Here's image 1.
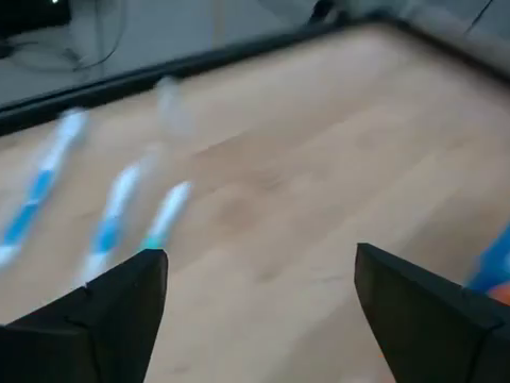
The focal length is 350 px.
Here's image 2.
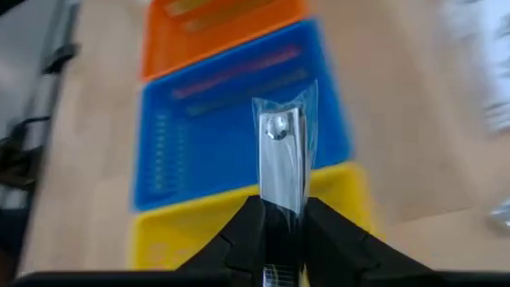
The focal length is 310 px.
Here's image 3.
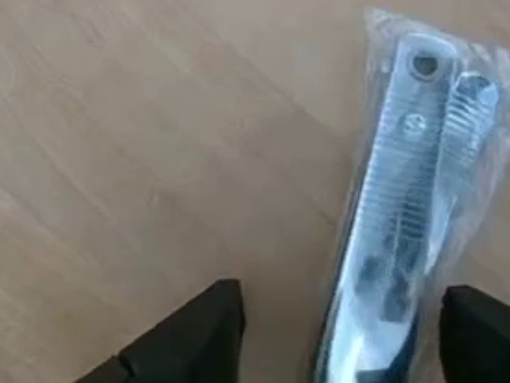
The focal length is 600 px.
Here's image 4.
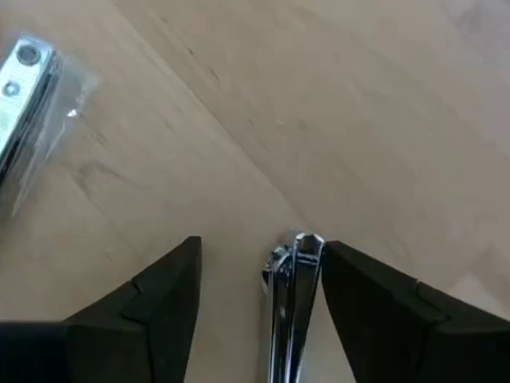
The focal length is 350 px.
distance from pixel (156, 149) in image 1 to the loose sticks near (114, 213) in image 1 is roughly 8.8 cm
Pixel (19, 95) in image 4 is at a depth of 8.6 cm.
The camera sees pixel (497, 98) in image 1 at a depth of 59.5 cm.
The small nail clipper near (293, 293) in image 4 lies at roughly 10.6 cm from the camera.
